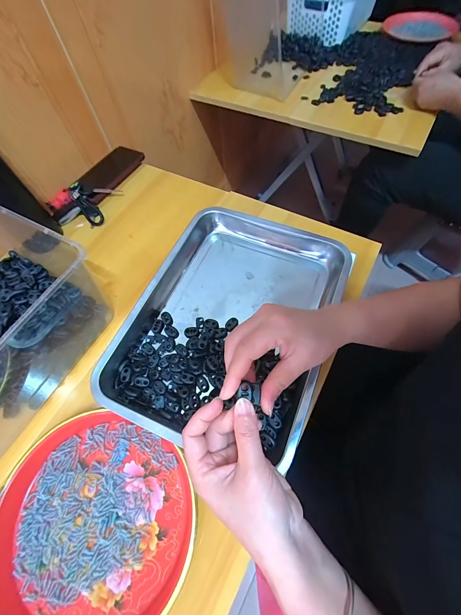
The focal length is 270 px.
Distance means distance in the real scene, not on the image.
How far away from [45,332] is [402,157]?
919mm

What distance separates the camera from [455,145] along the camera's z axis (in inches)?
28.83

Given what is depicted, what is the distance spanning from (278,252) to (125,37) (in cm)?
144.0

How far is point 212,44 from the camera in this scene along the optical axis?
85.7cm

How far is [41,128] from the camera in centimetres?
53.8

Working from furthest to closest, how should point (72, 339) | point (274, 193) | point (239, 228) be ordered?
1. point (274, 193)
2. point (239, 228)
3. point (72, 339)

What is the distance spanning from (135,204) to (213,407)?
1.570ft

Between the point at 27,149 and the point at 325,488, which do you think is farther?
the point at 27,149

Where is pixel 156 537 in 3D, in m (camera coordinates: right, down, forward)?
(-0.081, 0.254, 0.302)

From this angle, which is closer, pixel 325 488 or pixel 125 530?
pixel 125 530

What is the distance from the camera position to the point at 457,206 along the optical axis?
81.1cm

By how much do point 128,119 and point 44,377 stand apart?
2.091 feet

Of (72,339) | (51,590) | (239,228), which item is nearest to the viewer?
(51,590)

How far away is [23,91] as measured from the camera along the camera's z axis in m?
0.492

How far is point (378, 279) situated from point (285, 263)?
88.2 centimetres

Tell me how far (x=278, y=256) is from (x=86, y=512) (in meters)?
0.439

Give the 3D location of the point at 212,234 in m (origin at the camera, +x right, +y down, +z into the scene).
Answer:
(-0.034, -0.133, 0.502)

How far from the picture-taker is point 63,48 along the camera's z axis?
1.711ft

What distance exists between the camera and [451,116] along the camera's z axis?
819mm

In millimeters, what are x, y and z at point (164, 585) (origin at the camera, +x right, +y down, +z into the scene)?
(-68, 286, 281)

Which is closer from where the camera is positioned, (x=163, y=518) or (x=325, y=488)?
(x=163, y=518)

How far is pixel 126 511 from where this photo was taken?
31.3 cm

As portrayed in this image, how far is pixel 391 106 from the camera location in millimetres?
855
